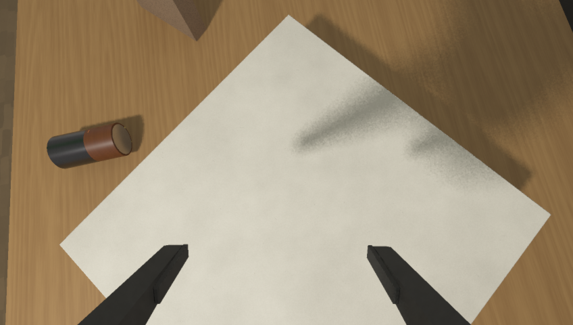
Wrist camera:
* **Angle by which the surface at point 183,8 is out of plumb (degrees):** 0
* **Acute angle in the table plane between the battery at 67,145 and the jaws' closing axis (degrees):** 13
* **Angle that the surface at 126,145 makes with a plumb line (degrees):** 0
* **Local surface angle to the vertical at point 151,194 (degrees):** 90
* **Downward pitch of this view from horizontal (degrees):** 78
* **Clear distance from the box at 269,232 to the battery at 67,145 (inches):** 2
